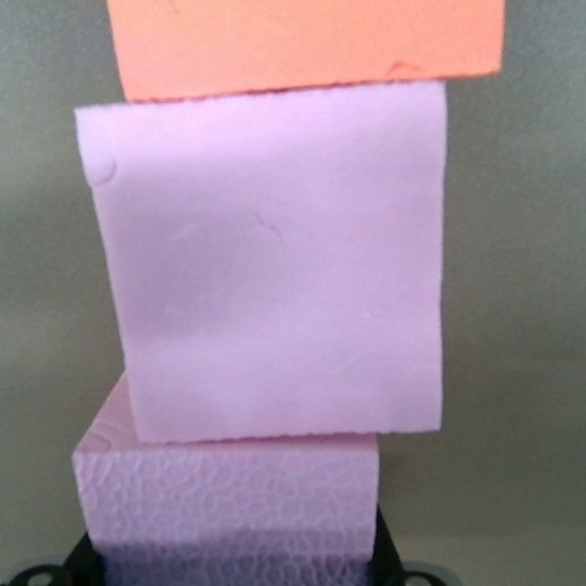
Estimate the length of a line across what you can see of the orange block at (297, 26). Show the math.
True size ≈ 5.4 cm
Endpoints: (111, 26), (503, 26)
Size in pixels = 503 - 111 = 392 px
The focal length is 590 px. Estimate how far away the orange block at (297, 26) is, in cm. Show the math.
Distance from the camera = focal length * true size / size in pixels = 590 * 5.4 / 392 = 8.1 cm
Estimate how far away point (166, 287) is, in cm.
9.3
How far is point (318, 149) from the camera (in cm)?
8.3
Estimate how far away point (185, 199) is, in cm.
8.7
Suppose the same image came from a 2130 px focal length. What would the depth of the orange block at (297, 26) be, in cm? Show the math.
Distance from the camera = focal length * true size / size in pixels = 2130 * 5.4 / 392 = 29.3 cm
